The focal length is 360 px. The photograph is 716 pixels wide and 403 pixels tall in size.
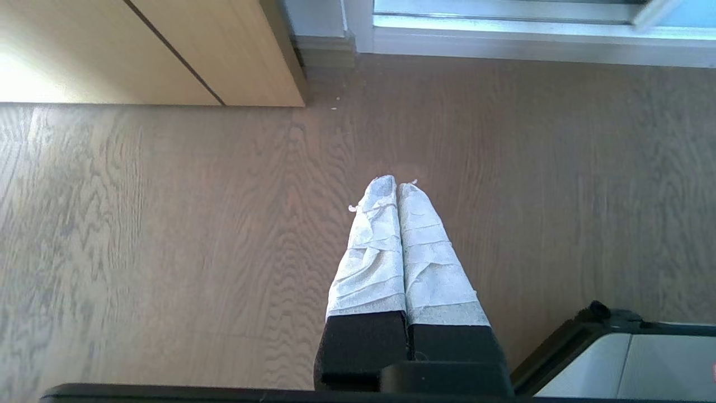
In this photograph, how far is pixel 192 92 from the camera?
63.4cm

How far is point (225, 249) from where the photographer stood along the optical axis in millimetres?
646

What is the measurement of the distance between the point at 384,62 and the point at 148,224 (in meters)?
0.536

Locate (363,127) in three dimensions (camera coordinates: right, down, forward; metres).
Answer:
(0.010, -0.149, 0.683)

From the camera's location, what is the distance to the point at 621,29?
0.621 meters

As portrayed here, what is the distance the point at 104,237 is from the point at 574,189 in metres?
0.854

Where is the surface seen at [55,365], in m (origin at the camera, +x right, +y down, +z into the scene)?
(-0.520, 0.271, 0.616)

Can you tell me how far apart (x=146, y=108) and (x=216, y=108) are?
0.139 meters

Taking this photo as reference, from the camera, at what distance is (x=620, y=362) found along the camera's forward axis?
0.360 m

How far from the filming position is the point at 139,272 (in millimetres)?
642

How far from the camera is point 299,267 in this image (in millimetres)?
637

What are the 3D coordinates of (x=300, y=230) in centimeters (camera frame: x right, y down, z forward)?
(-10.4, 4.3, 64.9)

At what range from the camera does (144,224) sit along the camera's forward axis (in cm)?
65.9

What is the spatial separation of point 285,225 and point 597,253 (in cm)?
54.7

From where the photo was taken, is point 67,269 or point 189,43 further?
point 67,269

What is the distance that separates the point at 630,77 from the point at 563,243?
0.349 meters

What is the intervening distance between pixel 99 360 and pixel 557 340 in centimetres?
71.1

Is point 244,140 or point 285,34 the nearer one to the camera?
point 285,34

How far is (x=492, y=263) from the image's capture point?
2.059 ft

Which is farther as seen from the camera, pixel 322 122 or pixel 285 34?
pixel 322 122

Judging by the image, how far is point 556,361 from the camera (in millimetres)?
389
